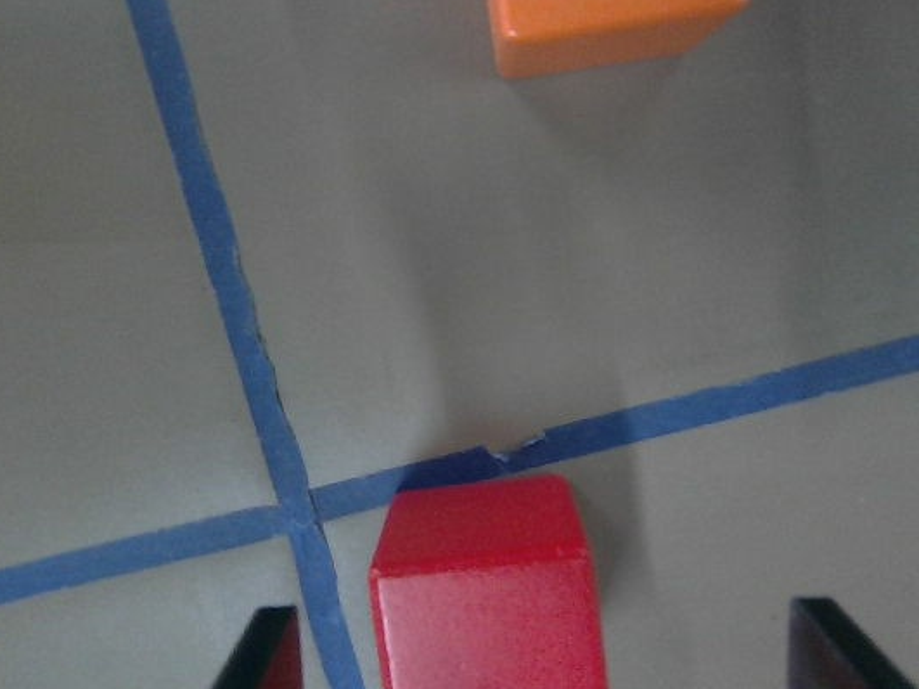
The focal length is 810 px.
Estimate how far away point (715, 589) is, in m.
0.223
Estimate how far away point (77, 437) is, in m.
0.218
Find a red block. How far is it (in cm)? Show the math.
Position in the image: (481, 579)
Edge pixels: (376, 631), (597, 607)
Size in pixels = √((597 − 376)² + (631 − 607)²) = 222 px
Actual size ≈ 4.7 cm
Depth = focal length × actual size ÷ size in pixels = 810 × 4.7 ÷ 222 = 17.1 cm
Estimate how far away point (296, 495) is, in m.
0.220
